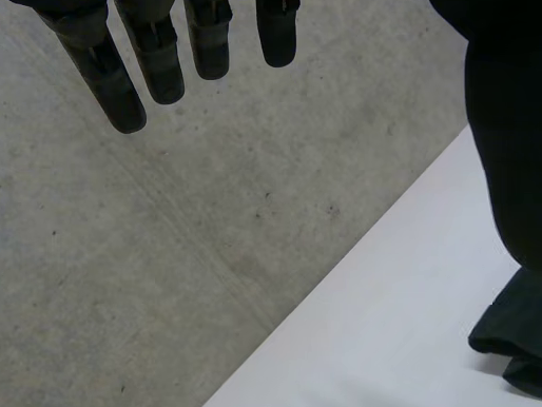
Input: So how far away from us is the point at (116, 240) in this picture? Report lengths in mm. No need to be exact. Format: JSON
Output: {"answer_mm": 587}
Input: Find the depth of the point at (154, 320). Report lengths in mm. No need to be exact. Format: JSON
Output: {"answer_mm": 588}
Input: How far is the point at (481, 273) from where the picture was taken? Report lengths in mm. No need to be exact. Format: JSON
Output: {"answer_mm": 388}
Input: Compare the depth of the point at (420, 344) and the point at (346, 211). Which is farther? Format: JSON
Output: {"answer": "point at (346, 211)"}
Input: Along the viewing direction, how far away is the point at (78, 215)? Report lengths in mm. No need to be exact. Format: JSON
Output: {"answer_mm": 574}
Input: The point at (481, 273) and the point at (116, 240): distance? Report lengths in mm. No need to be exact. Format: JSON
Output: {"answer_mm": 465}
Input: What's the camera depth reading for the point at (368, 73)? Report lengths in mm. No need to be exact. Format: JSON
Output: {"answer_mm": 786}
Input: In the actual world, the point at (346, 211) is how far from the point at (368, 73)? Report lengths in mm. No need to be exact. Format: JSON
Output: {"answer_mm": 272}
